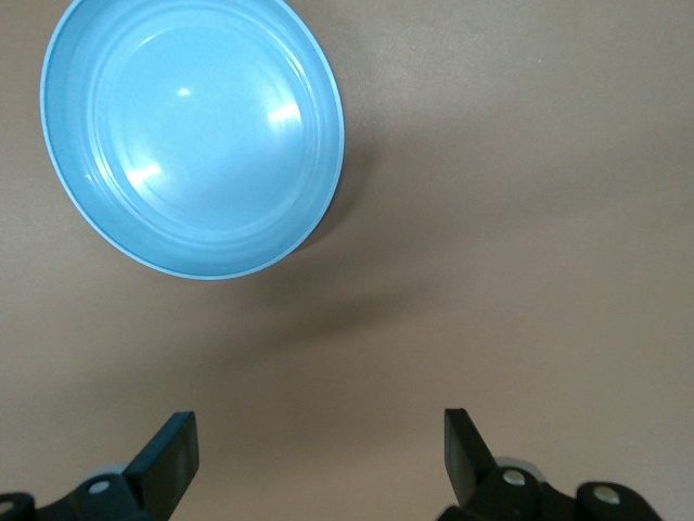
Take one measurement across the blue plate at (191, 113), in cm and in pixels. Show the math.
Actual span ≈ 19.6 cm
Edges: (46, 139), (343, 139)
Span in the image = 343 - 46 = 297 px
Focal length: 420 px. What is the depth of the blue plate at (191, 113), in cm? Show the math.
Depth = focal length * actual span / span in the image = 420 * 19.6 / 297 = 27.7 cm
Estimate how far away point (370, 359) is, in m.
0.341
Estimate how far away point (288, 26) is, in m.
0.249
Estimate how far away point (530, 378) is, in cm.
33.8
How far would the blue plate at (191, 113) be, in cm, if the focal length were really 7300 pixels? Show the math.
Depth = focal length * actual span / span in the image = 7300 * 19.6 / 297 = 481.8 cm
